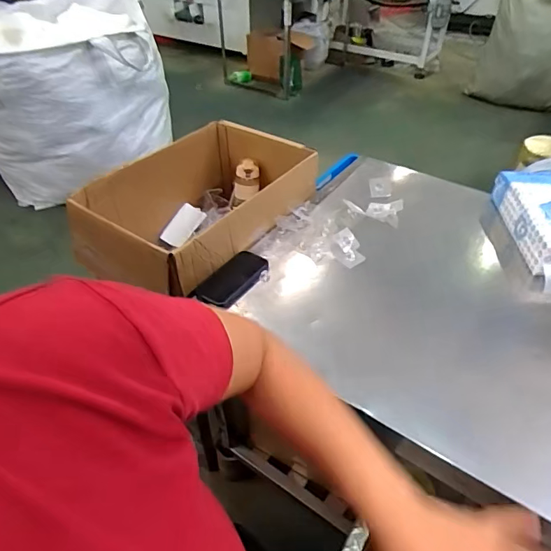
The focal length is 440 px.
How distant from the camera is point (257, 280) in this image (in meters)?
0.961

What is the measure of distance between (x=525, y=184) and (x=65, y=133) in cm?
214.6

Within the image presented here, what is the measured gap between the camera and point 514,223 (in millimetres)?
1062

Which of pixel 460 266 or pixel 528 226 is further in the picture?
pixel 460 266

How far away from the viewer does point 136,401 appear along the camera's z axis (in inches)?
9.88

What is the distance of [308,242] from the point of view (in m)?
1.067

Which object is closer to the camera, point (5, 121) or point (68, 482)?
point (68, 482)

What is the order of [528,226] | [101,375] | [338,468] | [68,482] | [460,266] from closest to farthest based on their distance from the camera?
1. [68,482]
2. [101,375]
3. [338,468]
4. [528,226]
5. [460,266]

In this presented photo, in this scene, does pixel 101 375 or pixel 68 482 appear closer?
pixel 68 482

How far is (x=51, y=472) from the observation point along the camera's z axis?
0.208 m

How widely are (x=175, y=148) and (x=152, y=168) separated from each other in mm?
84

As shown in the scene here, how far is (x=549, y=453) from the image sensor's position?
3.158 ft

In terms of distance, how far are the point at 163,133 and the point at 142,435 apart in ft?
8.640

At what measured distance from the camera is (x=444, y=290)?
1.182 meters

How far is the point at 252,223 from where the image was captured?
1.056 m

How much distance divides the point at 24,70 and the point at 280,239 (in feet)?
5.921

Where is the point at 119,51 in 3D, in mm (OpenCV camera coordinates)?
(-764, -1095, 2155)

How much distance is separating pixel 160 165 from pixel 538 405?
109.8 cm

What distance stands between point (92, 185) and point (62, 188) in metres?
1.615

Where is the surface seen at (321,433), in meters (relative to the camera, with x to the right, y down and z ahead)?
(0.042, 0.146, 0.405)

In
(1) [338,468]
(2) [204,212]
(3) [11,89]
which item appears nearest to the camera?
(1) [338,468]

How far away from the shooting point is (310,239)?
1072 mm

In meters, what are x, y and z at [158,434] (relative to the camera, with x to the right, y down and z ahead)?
(-0.069, 0.094, 0.261)
